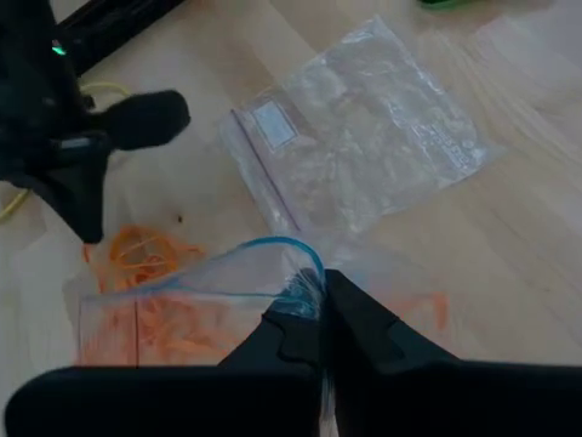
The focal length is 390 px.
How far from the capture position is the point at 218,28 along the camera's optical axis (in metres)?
0.402

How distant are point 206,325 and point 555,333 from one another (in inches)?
8.76

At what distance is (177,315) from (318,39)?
0.884 feet

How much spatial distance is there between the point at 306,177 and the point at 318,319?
0.788 ft

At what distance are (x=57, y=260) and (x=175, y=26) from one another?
274 mm

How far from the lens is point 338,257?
0.916 ft

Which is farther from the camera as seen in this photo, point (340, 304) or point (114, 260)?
point (114, 260)

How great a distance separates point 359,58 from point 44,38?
23.6 centimetres

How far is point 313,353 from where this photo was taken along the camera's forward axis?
62mm

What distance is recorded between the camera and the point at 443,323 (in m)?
0.246

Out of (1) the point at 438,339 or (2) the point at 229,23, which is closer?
(1) the point at 438,339

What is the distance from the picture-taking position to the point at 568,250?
243mm

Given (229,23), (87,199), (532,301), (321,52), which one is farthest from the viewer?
(229,23)

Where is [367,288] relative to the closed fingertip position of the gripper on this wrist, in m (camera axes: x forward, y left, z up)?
(0.157, -0.045, -0.028)

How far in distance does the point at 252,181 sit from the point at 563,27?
0.859 feet

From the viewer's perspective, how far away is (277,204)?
308mm

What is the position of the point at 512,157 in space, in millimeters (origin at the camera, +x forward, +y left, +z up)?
(272, -151, 42)

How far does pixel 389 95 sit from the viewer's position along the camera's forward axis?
317 millimetres

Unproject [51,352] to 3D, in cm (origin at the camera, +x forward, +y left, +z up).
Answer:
(31.5, 20.0, -11.2)

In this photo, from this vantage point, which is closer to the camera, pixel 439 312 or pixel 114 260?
pixel 439 312

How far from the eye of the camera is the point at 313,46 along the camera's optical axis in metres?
0.357

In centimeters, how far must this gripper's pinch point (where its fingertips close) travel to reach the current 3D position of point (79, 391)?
8.0

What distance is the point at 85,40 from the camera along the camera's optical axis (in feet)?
1.361

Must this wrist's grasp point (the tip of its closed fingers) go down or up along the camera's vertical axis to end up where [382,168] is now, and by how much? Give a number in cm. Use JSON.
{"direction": "up", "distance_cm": 5.7}

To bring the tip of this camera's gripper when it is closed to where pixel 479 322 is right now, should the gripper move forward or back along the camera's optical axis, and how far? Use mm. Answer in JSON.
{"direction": "forward", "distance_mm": 132}

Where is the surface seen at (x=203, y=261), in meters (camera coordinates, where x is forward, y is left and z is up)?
(0.307, 0.070, -0.034)

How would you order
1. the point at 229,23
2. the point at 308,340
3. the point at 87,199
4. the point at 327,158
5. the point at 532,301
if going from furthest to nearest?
the point at 229,23 > the point at 327,158 > the point at 87,199 > the point at 532,301 > the point at 308,340
